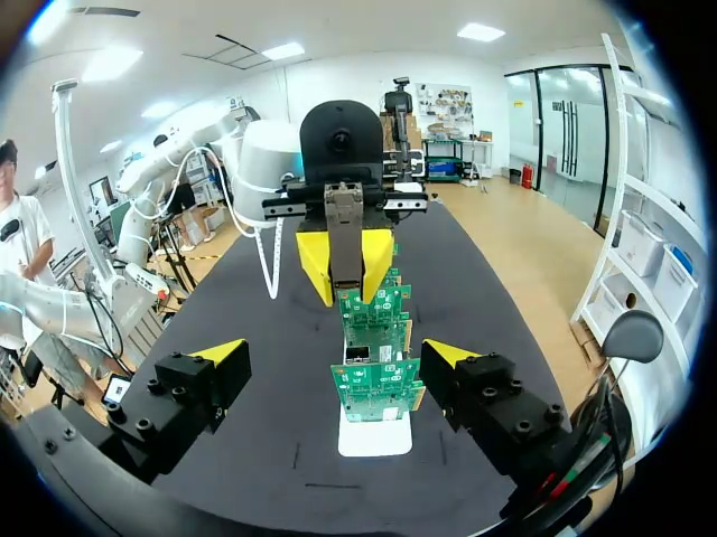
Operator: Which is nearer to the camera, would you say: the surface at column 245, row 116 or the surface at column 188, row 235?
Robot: That would be the surface at column 188, row 235.
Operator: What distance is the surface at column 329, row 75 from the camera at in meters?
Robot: Around 3.10 m.
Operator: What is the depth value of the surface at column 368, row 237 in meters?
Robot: That's 0.13 m.
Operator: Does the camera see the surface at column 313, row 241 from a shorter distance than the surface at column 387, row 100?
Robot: Yes
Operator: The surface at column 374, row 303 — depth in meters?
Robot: About 0.21 m.
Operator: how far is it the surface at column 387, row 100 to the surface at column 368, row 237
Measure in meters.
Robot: I get 2.50 m.
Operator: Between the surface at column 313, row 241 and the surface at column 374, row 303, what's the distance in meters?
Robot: I'd say 0.11 m.
